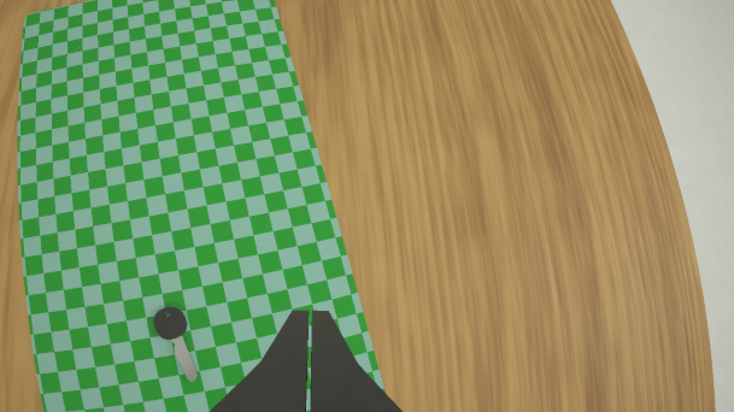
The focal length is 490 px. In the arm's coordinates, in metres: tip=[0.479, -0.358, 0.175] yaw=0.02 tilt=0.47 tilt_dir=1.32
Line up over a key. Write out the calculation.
Key: at (175, 333)
Going straight down, the gripper lands at: (277, 336)
Error right in the image: about -0.064 m
Error up in the image: about -0.003 m
Image right, in the arm's axes = (cos(yaw), sin(yaw)) = (cos(0.02), sin(0.02)) = (1.000, 0.020)
Image up, in the arm's axes = (-sin(yaw), cos(yaw)) = (-0.020, 1.000)
Move = error right * image right + error up * image up = -0.064 * (1.000, 0.020) + (-0.003) * (-0.020, 1.000) = (-0.064, -0.004) m
Target = tip + move = (0.479, -0.358) + (-0.064, -0.004) = (0.415, -0.362) m
Length of the move = sqrt((-0.064)^2 + (-0.004)^2) = 0.064 m
Lined up before the move (within 0.02 m)? 0.064 >= 0.02, so no
